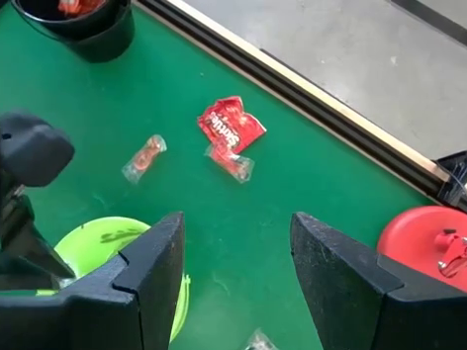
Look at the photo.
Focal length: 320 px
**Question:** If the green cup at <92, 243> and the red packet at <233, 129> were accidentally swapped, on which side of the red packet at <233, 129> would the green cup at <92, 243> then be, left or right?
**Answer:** right

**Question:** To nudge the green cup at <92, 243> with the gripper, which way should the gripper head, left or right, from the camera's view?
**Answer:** left

